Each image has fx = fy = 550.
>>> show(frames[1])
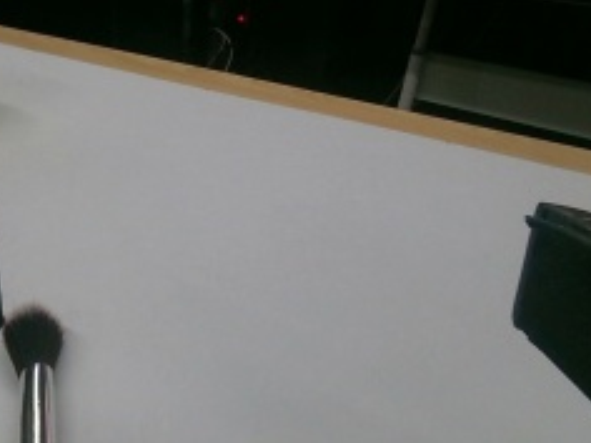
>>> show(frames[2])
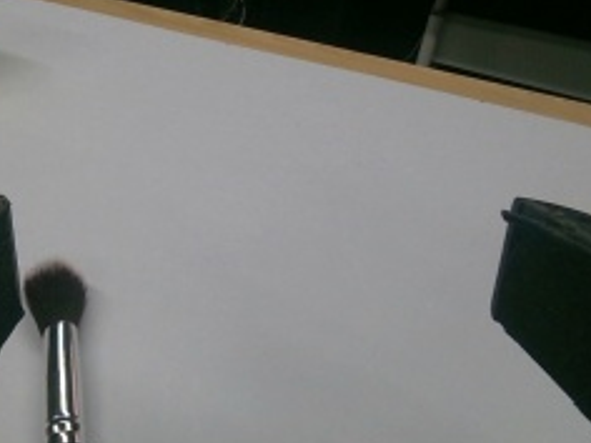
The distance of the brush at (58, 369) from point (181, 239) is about 0.091 m.
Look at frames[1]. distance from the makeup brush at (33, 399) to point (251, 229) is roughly 0.150 m
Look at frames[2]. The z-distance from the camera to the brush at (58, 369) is 0.170 m.
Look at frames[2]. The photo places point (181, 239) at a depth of 0.247 m.
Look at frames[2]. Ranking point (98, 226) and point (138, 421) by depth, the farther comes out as point (98, 226).
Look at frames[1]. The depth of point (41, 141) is 0.358 m.
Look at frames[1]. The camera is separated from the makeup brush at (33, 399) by 0.179 m.
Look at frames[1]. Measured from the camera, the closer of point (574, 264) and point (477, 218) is point (574, 264).
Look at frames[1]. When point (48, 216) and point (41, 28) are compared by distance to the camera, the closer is point (48, 216).
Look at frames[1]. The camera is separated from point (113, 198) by 0.310 m.
